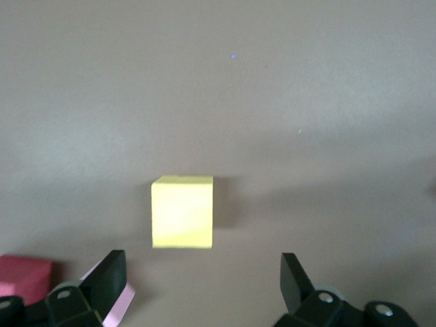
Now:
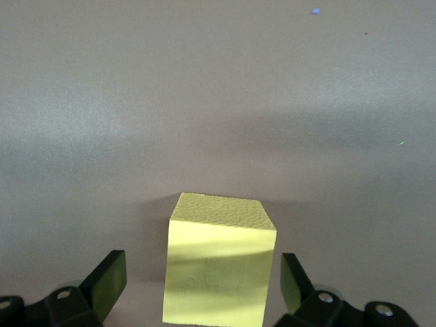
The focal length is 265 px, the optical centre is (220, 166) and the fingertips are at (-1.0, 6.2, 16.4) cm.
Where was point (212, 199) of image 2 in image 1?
[182, 176]
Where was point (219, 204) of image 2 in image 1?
[184, 178]
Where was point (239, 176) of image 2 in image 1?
[197, 161]
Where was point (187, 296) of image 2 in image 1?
[166, 230]
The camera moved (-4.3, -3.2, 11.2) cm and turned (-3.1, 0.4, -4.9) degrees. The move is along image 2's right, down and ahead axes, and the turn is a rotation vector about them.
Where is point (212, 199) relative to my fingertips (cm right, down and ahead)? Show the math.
In image 1: (182, 176)
Lens distortion: small
With the camera's turn undone = (182, 176) rotated by (3.1, -0.4, 4.9) degrees = (180, 158)
Parallax in y = 158 - 199 = -41 px
Pixels from centre = 158 - 166 = -8 px
Depth = (focal length · move down - pixels from centre · move ahead) / parallax = (265 · (-3.2) - (-8) · 11.2) / (-41) = (-848 - (-89.6)) / (-41) = -758.4 / (-41) = 18.5 cm
Right of the camera = (x - centre x) · depth / focal length = (212 - 220) · 18.5 / 265 = -0.6 cm
Down from the camera = (y - centre y) · depth / focal length = (199 - 166) · 18.5 / 265 = 2.3 cm
Offset = (right, down, depth) - fingertips = (-0.6, 2.3, 18.5) - (-1.0, 6.2, 16.4) = (0.4, -3.9, 2.1) cm
Between the fingers? no
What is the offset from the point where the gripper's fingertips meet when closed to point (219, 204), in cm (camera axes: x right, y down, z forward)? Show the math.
In image 1: (184, 178)
Lens distortion: small
With the camera's turn undone = (184, 178) rotated by (3.1, -0.4, 4.9) degrees = (182, 160)
Parallax in y = 160 - 204 = -44 px
Pixels from centre = 160 - 166 = -6 px
Depth = (focal length · move down - pixels from centre · move ahead) / parallax = (265 · (-3.2) - (-6) · 11.2) / (-44) = (-848 - (-67.2)) / (-44) = -780.8 / (-44) = 17.7 cm
Right of the camera = (x - centre x) · depth / focal length = (219 - 220) · 17.7 / 265 = -0.1 cm
Down from the camera = (y - centre y) · depth / focal length = (204 - 166) · 17.7 / 265 = 2.5 cm
Offset = (right, down, depth) - fingertips = (-0.1, 2.5, 17.7) - (-1.0, 6.2, 16.4) = (0.9, -3.7, 1.3) cm
Between the fingers? no
